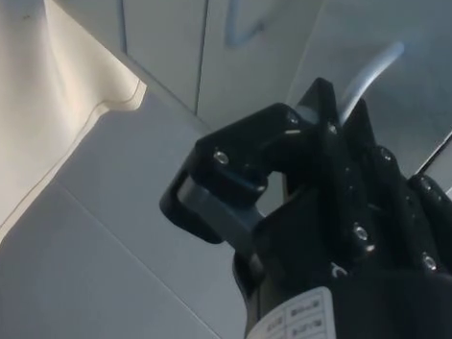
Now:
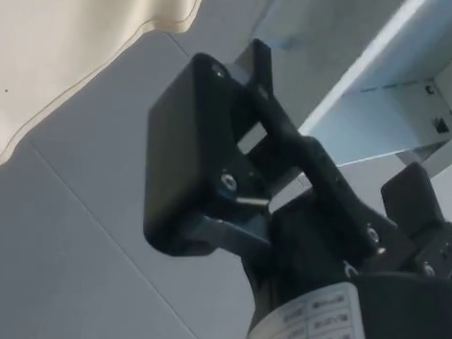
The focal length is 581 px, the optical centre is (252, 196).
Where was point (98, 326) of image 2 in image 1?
out of view
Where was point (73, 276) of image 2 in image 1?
[138, 329]
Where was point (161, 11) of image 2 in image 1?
[105, 93]
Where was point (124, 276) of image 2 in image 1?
[185, 324]
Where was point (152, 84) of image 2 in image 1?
[184, 126]
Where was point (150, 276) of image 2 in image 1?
[210, 321]
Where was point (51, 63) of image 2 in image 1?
out of view
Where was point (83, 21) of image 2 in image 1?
[10, 132]
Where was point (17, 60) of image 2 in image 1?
out of view
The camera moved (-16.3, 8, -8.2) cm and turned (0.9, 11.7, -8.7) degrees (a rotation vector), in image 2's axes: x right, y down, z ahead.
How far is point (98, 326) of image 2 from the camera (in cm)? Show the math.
Same point in image 1: out of view, so can't triangulate
Depth ≈ 131.0 cm
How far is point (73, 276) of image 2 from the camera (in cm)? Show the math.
Same point in image 1: (138, 329)
Lens distortion: small
Without the rotation = (138, 329) rotated by (-0.9, -11.7, 8.7) degrees = (-14, 318)
Parallax in x = -14 − 73 = -87 px
Pixels from centre = -14 − 252 = -266 px
Depth = (focal length × move right − pixels from centre × move ahead) / parallax = (581 × (-16.3) − (-266) × (-8.2)) / (-87) = (-9470.3 − 2181.2) / (-87) = -11651.5 / (-87) = 133.9 cm
